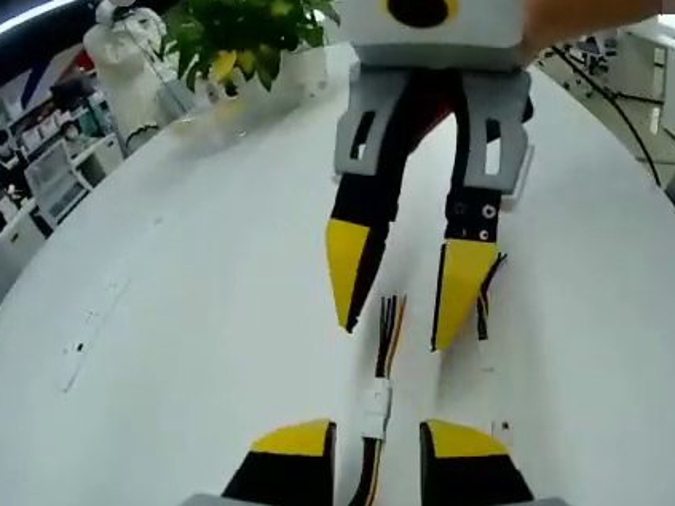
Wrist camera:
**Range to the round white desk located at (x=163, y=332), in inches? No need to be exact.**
Approximately 10 in.

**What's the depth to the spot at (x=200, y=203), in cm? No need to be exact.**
Approximately 42 cm.

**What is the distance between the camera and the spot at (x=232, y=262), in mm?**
Approximately 300 mm.

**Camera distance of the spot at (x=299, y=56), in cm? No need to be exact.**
Approximately 56 cm.

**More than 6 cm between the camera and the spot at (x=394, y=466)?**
Yes.

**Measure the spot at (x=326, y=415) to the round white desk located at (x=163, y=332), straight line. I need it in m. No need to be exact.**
Approximately 0.17 m.

